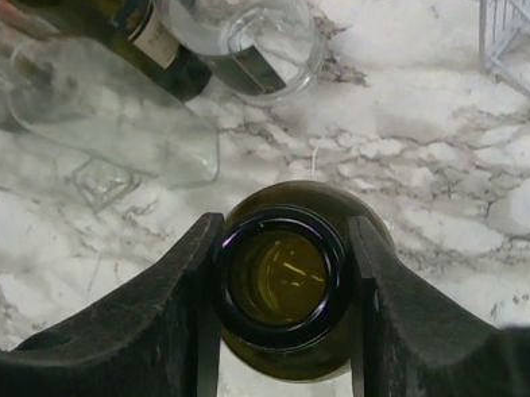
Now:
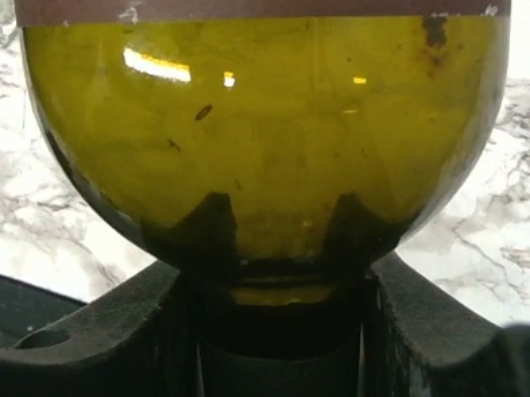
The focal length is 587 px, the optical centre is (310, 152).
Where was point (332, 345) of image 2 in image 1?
moved
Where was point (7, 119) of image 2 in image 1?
[74, 277]
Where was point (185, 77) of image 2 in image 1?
out of view
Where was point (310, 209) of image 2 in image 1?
out of view
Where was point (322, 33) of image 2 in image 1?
out of view
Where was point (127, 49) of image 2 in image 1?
out of view
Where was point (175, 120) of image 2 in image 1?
out of view
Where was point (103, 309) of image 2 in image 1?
on the gripper
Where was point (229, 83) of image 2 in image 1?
out of view
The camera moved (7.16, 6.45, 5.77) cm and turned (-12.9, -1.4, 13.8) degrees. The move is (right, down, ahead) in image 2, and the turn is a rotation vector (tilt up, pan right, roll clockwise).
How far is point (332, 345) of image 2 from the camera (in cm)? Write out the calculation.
Match in image 1: it moved, so can't triangulate
Depth by eye ≈ 10.5 cm
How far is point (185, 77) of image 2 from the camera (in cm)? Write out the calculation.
Match in image 1: out of view, so can't triangulate
Depth by eye ≈ 7.5 cm
